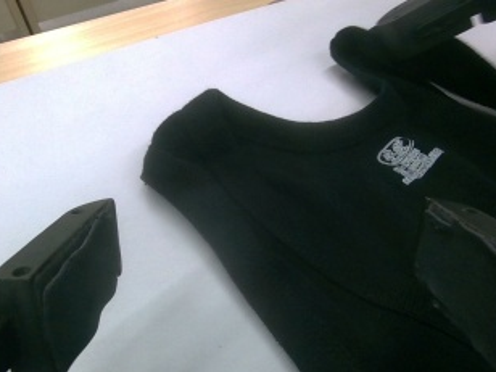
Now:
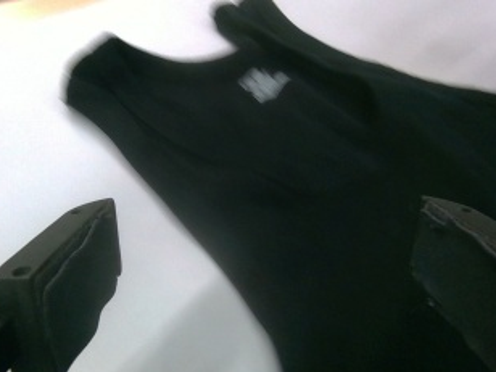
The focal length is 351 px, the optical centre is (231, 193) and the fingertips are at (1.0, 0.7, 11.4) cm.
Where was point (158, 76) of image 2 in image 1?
[269, 143]
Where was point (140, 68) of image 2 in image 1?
[247, 133]
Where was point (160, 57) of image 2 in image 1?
[270, 116]
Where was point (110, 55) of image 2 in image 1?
[208, 116]
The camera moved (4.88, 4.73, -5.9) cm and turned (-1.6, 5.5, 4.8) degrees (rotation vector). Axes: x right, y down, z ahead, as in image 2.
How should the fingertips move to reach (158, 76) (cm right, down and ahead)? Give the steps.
Match in image 1: (269, 143)
Lens distortion: small
Corrected for the turn = (269, 143) rotated by (1.6, -5.5, -4.8) degrees = (231, 132)
Parallax in x = 231 - 158 = 73 px
Pixels from centre = 231 - 231 = 0 px
Depth = (focal length * move right - pixels from centre * move ahead) / parallax = (351 * 4.88 - 0 * (-5.9)) / 73 = (1712.88 - 0) / 73 = 1712.88 / 73 = 23.5 cm
Right of the camera = (x - centre x) * depth / focal length = (158 - 231) * 23.5 / 351 = -4.9 cm
Down from the camera = (y - centre y) * depth / focal length = (76 - 193) * 23.5 / 351 = -7.8 cm
Offset = (right, down, depth) - fingertips = (-4.9, -7.8, 23.5) - (1.0, 0.7, 11.4) = (-5.9, -8.5, 12.1) cm
Is that point where the fingertips would close? no
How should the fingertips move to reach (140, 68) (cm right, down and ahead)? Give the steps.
Match in image 1: (247, 133)
Lens distortion: small
Corrected for the turn = (247, 133) rotated by (1.6, -5.5, -4.8) degrees = (208, 123)
Parallax in x = 208 - 140 = 68 px
Pixels from centre = 208 - 231 = -23 px
Depth = (focal length * move right - pixels from centre * move ahead) / parallax = (351 * 4.88 - (-23) * (-5.9)) / 68 = (1712.88 - 135.7) / 68 = 1577.18 / 68 = 23.2 cm
Right of the camera = (x - centre x) * depth / focal length = (140 - 231) * 23.2 / 351 = -6.0 cm
Down from the camera = (y - centre y) * depth / focal length = (68 - 193) * 23.2 / 351 = -8.3 cm
Offset = (right, down, depth) - fingertips = (-6.0, -8.3, 23.2) - (1.0, 0.7, 11.4) = (-7.0, -9.0, 11.8) cm
Is that point where the fingertips would close? no
